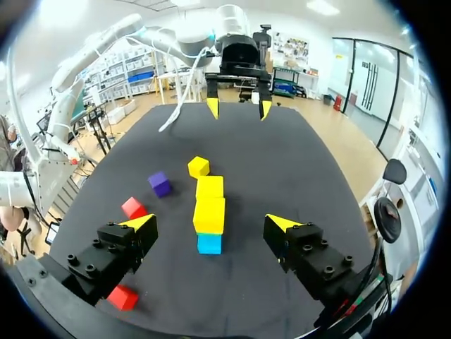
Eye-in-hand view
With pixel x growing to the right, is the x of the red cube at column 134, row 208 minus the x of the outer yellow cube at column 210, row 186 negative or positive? negative
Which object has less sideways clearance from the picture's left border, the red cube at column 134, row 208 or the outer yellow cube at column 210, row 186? the red cube
